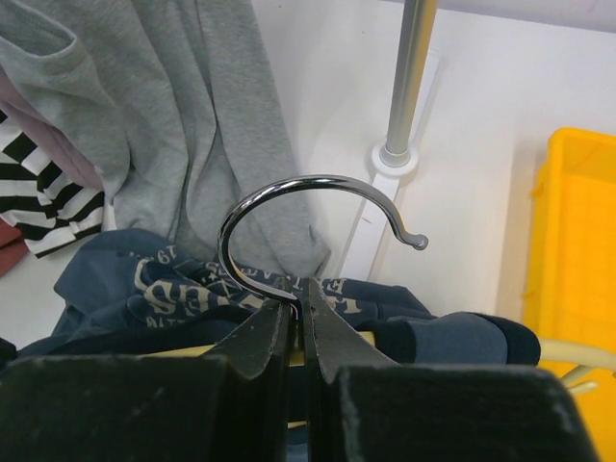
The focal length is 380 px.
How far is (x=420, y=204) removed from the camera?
1.471ft

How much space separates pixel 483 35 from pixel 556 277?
36.9 cm

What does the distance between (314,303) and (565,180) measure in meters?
0.462

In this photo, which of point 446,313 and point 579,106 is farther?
point 579,106

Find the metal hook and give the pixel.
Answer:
[321, 182]

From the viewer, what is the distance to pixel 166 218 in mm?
408

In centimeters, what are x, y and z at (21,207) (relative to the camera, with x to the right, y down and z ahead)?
(-33.2, -3.1, 43.3)

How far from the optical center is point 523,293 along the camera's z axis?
1.322 feet

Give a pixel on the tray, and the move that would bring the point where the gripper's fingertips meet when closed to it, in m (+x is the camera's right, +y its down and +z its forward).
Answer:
(568, 242), offset (0.297, -0.011, 0.271)

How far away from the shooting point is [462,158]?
1.543 feet

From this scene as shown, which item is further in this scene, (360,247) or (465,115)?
(465,115)

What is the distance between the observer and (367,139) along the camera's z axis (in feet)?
1.601

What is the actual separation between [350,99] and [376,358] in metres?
0.489

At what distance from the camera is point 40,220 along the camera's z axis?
0.437 meters

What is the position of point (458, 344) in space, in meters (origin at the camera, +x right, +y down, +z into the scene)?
(0.058, 0.042, 0.143)

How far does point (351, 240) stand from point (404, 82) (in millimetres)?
169

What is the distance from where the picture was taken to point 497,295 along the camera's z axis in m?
0.403

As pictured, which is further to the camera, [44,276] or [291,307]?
[44,276]

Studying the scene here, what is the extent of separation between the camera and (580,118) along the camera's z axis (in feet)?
1.594
